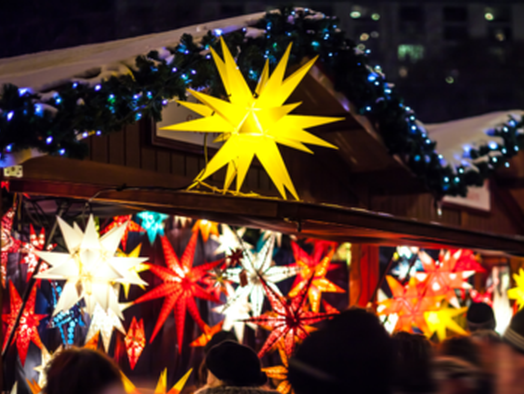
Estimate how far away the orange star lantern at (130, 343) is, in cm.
498.0
